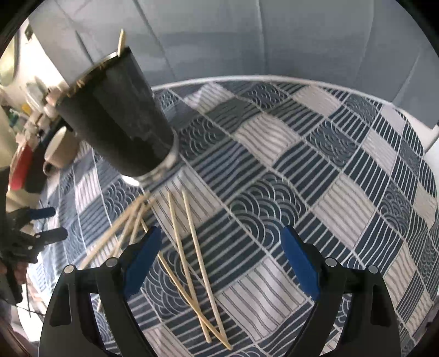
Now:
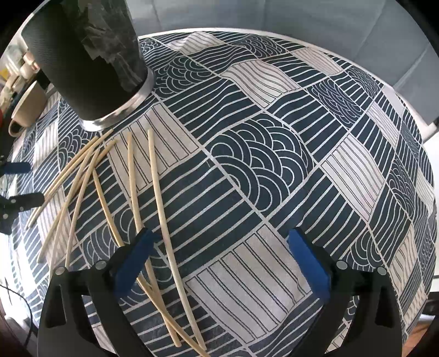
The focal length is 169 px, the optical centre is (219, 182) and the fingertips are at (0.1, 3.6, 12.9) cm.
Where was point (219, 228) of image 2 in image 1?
[237, 260]
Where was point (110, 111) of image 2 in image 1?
[147, 171]
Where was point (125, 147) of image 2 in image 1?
[167, 205]
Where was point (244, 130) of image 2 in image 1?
[254, 189]
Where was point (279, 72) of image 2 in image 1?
[281, 125]
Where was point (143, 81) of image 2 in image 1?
[171, 145]
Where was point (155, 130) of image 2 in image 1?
[187, 190]
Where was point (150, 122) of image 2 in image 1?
[183, 183]
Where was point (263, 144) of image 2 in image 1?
[268, 198]
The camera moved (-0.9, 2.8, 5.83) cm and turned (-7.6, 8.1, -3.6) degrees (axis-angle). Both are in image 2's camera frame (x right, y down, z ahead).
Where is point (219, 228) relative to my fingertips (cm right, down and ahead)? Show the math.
Same point in image 1: (237, 260)
Lens distortion: too large to triangulate
Depth ≈ 11.6 cm
Right of the camera = (x − centre x) × depth / focal length = (219 − 219) × 11.6 / 169 = 0.0 cm
Down from the camera = (y − centre y) × depth / focal length = (228 − 182) × 11.6 / 169 = 3.2 cm
From the fingertips = (right, down, depth) − fingertips = (0.0, 3.2, 11.6) − (0.1, 3.6, 12.9) = (-0.1, -0.4, -1.3) cm
Would the fingertips close on that exact spot? yes
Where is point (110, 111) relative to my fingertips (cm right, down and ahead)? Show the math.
Same point in image 1: (147, 171)
Lens distortion: too large to triangulate
Depth ≈ 14.3 cm
Right of the camera ≈ -11.7 cm
Down from the camera ≈ -7.6 cm
From the fingertips = (right, down, depth) − fingertips = (-11.7, -7.6, 14.3) − (0.1, 3.6, 12.9) = (-11.8, -11.2, 1.4) cm
Would the fingertips close on that exact spot? no
